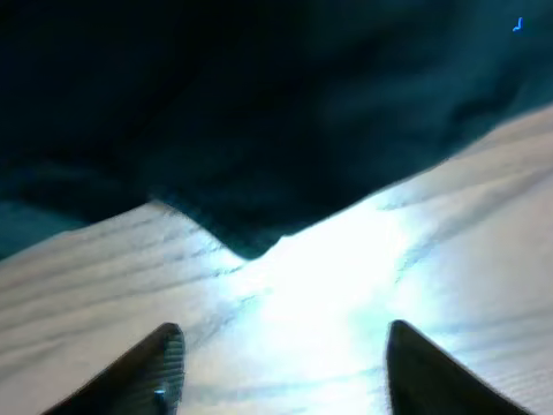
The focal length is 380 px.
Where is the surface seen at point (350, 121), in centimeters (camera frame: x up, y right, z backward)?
(2.5, 2.2, -11.1)

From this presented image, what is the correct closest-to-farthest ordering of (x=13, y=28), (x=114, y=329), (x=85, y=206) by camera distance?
(x=13, y=28) → (x=85, y=206) → (x=114, y=329)

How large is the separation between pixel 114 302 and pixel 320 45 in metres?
0.112

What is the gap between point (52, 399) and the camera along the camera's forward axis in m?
0.157

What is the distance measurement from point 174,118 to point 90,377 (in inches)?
4.60

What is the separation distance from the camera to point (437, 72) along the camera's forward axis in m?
0.105

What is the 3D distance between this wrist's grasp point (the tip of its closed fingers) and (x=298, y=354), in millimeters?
70

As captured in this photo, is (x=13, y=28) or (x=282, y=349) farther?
(x=282, y=349)

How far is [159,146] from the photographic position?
0.360 ft

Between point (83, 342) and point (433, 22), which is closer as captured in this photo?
point (433, 22)

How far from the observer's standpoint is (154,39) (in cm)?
9.7

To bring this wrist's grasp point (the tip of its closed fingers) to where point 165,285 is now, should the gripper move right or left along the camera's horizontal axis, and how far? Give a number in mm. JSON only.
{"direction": "left", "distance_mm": 39}

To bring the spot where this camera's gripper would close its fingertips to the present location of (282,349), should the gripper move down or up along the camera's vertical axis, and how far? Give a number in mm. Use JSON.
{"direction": "down", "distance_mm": 26}

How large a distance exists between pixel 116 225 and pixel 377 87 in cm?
9.1

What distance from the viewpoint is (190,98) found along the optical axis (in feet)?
0.344

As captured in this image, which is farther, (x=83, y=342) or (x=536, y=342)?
(x=536, y=342)

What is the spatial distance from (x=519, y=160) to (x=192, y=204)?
4.30 inches

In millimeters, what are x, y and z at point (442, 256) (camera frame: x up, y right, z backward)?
(-19, 63, -141)

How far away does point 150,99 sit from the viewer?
0.104m

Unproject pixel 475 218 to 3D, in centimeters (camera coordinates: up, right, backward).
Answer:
(-0.4, 7.2, -13.4)

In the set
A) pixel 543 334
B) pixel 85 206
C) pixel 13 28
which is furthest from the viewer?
pixel 543 334

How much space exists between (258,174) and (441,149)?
0.058m

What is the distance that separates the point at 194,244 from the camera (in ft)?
0.419

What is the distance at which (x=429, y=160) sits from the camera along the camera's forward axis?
0.391ft

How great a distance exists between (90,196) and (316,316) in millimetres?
93

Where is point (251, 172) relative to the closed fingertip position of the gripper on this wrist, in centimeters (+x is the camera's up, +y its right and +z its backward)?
(4.5, -0.7, -2.1)

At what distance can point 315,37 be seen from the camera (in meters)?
0.100
